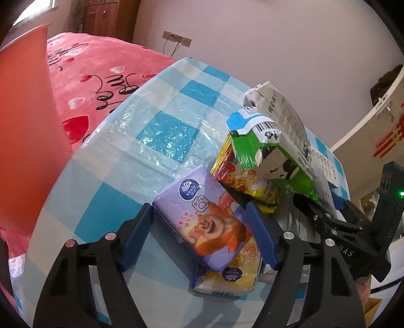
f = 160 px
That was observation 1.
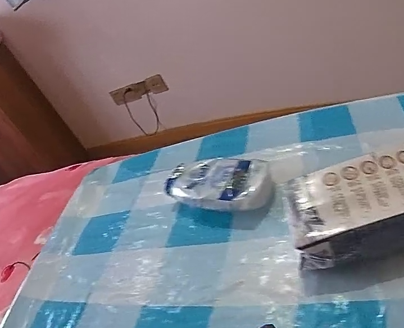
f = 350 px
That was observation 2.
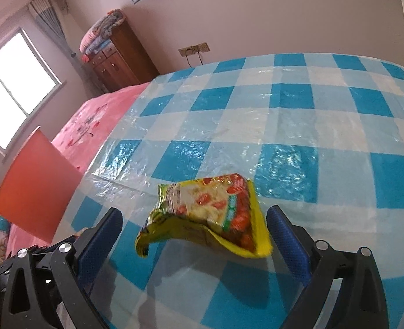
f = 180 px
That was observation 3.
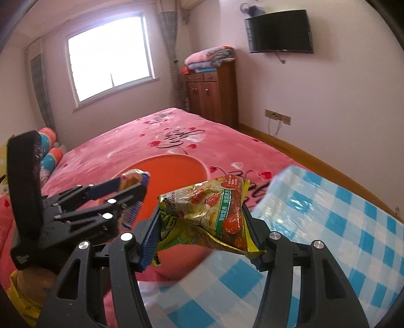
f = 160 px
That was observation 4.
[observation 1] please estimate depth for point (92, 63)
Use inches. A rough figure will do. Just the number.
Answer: 14
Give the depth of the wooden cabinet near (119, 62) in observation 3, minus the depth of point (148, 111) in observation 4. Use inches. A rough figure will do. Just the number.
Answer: -33
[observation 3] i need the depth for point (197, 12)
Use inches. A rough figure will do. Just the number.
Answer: 41
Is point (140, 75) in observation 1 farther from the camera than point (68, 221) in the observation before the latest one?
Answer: yes
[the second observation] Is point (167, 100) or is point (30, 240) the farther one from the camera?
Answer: point (167, 100)
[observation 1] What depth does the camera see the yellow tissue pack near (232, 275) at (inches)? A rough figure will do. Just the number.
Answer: 4
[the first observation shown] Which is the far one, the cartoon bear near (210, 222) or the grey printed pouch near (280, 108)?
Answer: grey printed pouch
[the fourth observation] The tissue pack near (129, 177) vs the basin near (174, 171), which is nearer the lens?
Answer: tissue pack
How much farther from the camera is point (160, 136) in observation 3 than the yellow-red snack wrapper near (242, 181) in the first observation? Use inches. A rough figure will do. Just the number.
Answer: 4
